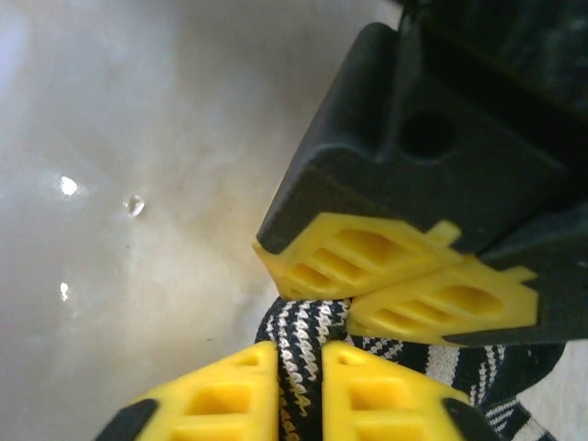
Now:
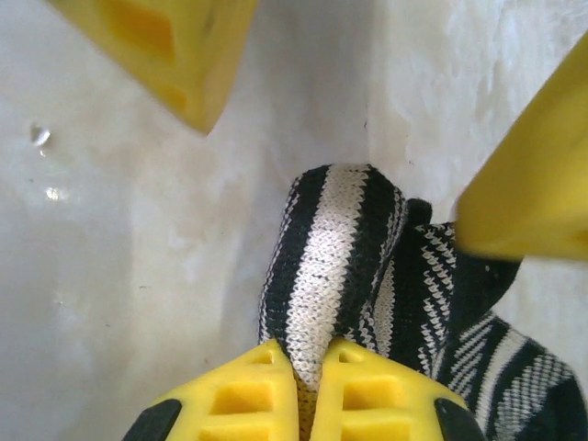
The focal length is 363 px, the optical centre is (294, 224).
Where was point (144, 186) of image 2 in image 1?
[216, 247]
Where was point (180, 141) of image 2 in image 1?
[246, 205]
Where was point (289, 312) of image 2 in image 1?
moved
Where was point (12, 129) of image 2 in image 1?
[115, 202]
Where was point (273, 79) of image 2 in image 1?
hidden
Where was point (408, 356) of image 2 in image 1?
hidden
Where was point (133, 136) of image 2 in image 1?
[209, 203]
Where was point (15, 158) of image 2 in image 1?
[116, 227]
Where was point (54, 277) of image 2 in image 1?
[142, 330]
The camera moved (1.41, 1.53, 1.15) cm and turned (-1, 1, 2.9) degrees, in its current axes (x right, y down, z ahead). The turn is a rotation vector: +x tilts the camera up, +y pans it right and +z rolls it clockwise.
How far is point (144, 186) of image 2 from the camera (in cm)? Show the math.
Same point in image 1: (216, 247)
Lens distortion: small
With the camera's turn undone = (216, 247) rotated by (1, -1, -2.9) degrees = (211, 245)
Disparity in x = 211 - 144 = 67 px
Pixels from centre = 211 - 294 = -83 px
Depth = (focal length · move right - pixels from centre · move ahead) / disparity = (363 · 1.41 - (-83) · 1.15) / 67 = (511.83 - (-95.45)) / 67 = 607.28 / 67 = 9.1 cm
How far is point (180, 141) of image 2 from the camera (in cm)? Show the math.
Same point in image 1: (246, 205)
Lens distortion: small
With the camera's turn undone = (246, 205) rotated by (1, -1, -2.9) degrees = (238, 201)
Disparity in y = 201 - 141 = 60 px
Pixels from centre = 201 - 224 = -23 px
Depth = (focal length · move down - pixels from centre · move ahead) / disparity = (363 · 1.53 - (-23) · 1.15) / 60 = (555.39 - (-26.45)) / 60 = 581.84 / 60 = 9.7 cm
